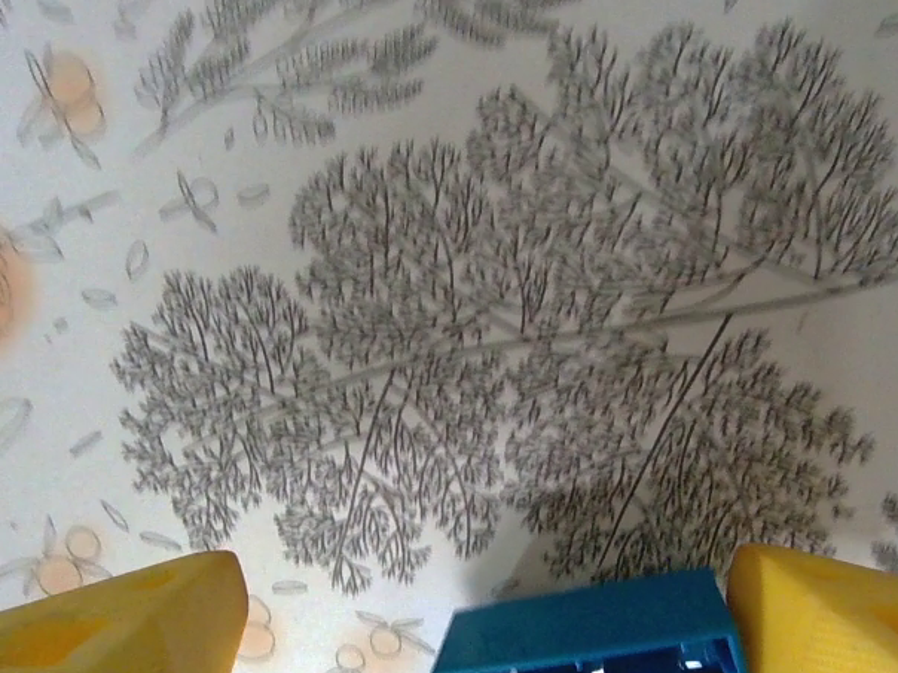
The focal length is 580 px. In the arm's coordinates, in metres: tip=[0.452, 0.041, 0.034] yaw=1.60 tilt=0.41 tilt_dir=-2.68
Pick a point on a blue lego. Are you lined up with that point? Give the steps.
Blue lego: pixel (648, 642)
Going straight down, the gripper lands at: (503, 533)
Offset right in the image ≈ 0.025 m
Offset up in the image ≈ -0.007 m
Image right, in the arm's axes = (cos(yaw), sin(yaw)) = (cos(1.60), sin(1.60)) = (-0.029, 1.000)
Image up, in the arm's axes = (-sin(yaw), cos(yaw)) = (-1.000, -0.029)
Move = offset right × image right + offset up × image up = 0.025 × (-0.029, 1.000) + (-0.007) × (-1.000, -0.029) = (0.006, 0.025) m
Target = tip + move = (0.452, 0.041) + (0.006, 0.025) = (0.458, 0.066) m
Distance to move = √(0.006² + 0.025²) = 0.026 m
Lined up (within 0.02 m)? 0.026 ≥ 0.02, so no
